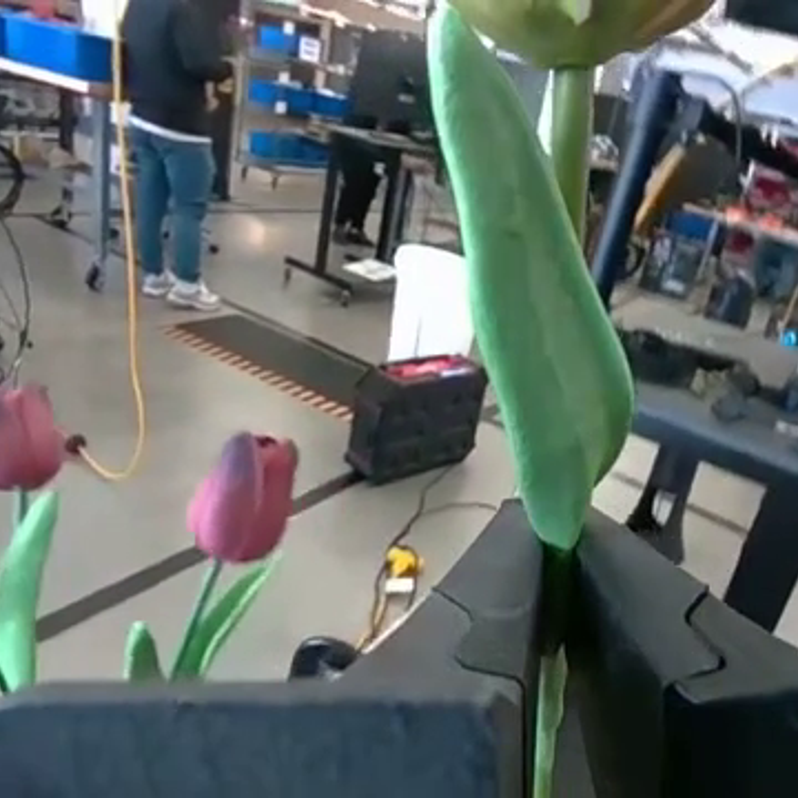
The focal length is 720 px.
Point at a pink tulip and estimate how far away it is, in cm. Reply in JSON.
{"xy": [240, 510], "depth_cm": 24.0}
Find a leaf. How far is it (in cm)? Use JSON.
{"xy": [14, 606], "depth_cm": 26.0}
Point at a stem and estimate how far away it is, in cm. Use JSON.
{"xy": [570, 123], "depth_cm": 8.9}
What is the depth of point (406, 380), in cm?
240.7
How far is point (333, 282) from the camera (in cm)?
445.4
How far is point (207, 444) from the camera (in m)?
2.517
